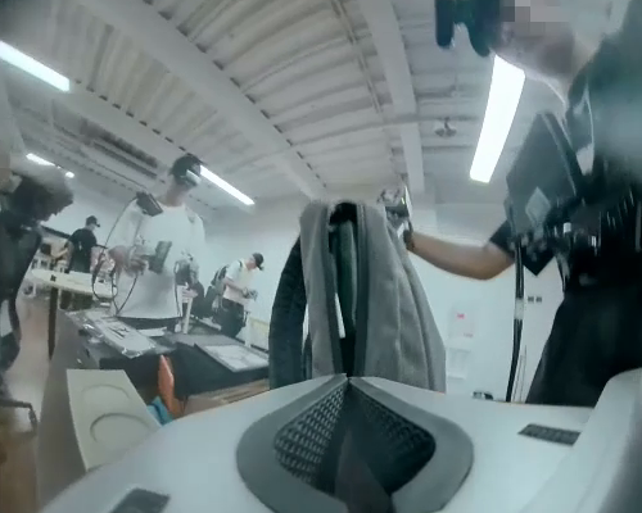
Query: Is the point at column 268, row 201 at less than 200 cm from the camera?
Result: no
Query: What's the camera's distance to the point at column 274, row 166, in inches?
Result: 118.4 in
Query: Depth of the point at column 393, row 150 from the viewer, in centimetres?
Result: 225.0 cm
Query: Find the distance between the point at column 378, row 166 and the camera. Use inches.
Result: 102.1 in
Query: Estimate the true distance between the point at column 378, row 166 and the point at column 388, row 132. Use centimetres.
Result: 61.4 cm
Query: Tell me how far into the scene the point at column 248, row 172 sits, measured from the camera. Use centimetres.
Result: 326.8 cm
